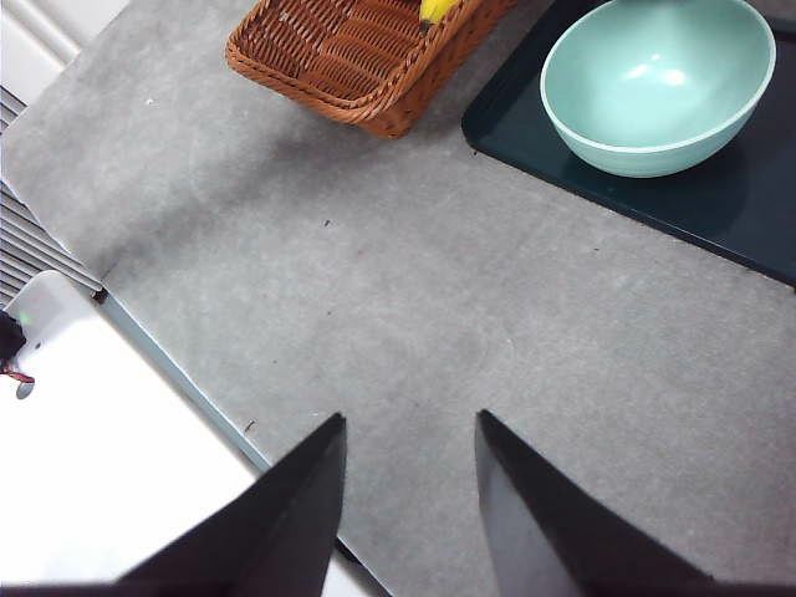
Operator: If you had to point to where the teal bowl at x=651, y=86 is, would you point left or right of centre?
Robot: Right
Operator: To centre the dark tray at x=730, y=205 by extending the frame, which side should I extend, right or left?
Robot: Right
